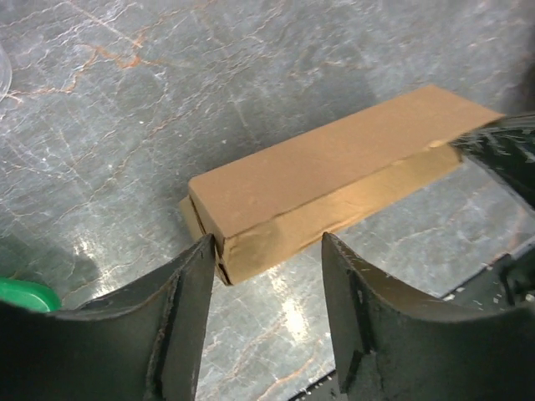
**Question:** I'd like the distance from the camera to the cardboard at x=268, y=204. Give it in inches. Digits only.
**Answer:** 6.1

**Question:** How wide do my fingers need to spread to hold the cardboard at x=268, y=204 (inches)? Digits only.
**Answer:** 2.3

